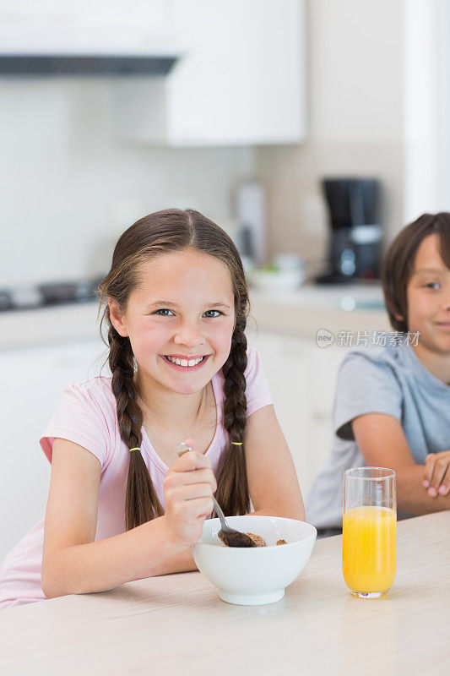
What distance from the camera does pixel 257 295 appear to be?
10.6ft

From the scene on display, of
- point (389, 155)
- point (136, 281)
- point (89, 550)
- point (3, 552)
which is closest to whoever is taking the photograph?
point (89, 550)

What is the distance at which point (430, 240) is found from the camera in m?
1.70

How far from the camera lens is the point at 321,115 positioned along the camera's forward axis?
357 cm

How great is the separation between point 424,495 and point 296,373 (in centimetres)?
165

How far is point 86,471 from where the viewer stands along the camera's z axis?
1.24 meters

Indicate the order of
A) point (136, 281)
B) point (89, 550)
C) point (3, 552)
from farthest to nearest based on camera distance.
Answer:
point (3, 552)
point (136, 281)
point (89, 550)

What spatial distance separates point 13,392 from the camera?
2.84m

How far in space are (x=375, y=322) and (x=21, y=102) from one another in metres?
1.56

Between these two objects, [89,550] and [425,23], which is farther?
[425,23]

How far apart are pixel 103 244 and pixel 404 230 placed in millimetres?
2025

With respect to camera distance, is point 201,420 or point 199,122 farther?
point 199,122

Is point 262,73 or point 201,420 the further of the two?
point 262,73

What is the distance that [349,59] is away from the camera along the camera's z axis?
3.42 m

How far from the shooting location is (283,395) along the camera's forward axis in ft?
10.4

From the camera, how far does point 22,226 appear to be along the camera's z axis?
3391 millimetres

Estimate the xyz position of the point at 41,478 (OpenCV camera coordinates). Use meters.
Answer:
(-0.58, 0.45, 2.89)

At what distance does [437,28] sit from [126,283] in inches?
90.6

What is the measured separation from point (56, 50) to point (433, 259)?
186 centimetres

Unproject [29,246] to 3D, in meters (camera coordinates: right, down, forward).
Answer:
(-0.73, -0.34, 3.42)

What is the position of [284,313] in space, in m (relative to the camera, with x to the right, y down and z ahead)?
(0.20, -0.08, 3.10)

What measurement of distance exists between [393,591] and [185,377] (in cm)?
42

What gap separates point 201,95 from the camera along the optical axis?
3.35m
